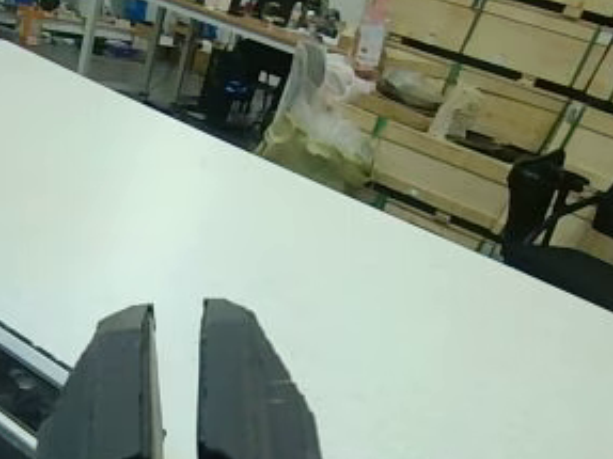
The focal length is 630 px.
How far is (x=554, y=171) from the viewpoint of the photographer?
7.843 feet

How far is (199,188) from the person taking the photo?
589 mm

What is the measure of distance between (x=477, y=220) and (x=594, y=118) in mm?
584

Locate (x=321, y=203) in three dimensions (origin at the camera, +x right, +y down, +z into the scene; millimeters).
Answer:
(14, -25, 685)

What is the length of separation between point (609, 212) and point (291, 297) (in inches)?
92.62

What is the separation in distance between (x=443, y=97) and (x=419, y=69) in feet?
0.586

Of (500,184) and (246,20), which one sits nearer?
(500,184)

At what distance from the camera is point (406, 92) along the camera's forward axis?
324.4cm

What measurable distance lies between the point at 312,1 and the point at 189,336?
3.738 meters

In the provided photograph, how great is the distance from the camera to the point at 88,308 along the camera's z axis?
1.049 ft

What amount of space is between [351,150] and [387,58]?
0.699 m

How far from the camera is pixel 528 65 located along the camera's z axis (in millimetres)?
3015

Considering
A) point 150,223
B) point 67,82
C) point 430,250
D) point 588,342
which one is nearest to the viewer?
point 150,223

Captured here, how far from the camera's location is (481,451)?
1.083ft

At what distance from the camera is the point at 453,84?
315.6 cm

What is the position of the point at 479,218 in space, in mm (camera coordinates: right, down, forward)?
(670, -27, 2748)

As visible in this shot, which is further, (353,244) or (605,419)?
(353,244)

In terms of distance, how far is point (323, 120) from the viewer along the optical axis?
2845 mm

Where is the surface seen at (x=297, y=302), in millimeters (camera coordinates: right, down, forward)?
(-5, 48, 426)

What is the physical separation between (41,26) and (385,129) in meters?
2.780

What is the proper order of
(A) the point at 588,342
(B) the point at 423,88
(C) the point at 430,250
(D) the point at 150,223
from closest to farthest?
(D) the point at 150,223, (A) the point at 588,342, (C) the point at 430,250, (B) the point at 423,88

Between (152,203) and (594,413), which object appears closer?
(594,413)

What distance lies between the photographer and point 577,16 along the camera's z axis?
2973 millimetres
